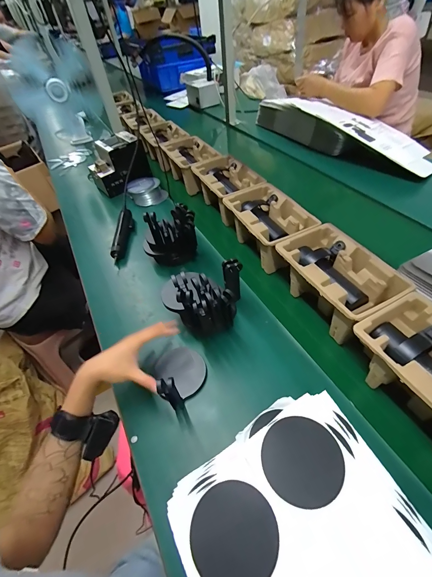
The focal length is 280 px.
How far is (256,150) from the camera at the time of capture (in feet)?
4.707

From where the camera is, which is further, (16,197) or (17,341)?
(17,341)

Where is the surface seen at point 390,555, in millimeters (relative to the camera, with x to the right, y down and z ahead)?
(181, 276, 290)

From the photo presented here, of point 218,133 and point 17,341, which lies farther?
point 218,133

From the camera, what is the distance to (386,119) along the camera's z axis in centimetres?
119.7

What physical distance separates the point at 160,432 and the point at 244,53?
8.554 feet

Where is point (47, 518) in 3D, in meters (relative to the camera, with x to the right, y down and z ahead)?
(-0.229, 0.313, 0.381)

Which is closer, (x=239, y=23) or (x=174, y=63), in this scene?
(x=174, y=63)

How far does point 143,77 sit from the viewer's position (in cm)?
197.0

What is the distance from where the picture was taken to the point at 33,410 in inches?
35.20

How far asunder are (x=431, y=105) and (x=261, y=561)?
262.4 centimetres

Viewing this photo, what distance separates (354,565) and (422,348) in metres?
0.284

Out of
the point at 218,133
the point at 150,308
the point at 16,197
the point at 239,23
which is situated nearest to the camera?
the point at 150,308

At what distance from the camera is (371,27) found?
106.2 cm

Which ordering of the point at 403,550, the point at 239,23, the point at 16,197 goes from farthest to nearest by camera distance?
1. the point at 239,23
2. the point at 16,197
3. the point at 403,550

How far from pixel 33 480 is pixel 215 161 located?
876 millimetres

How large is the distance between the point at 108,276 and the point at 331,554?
0.681 m

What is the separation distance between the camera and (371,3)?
995 mm

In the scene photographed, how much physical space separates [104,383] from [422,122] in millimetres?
2464

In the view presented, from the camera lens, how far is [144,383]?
1.471ft

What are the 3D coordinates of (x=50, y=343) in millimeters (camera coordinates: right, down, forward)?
(-605, 201, 1023)

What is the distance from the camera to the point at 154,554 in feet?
1.605

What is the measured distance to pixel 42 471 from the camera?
0.389 metres
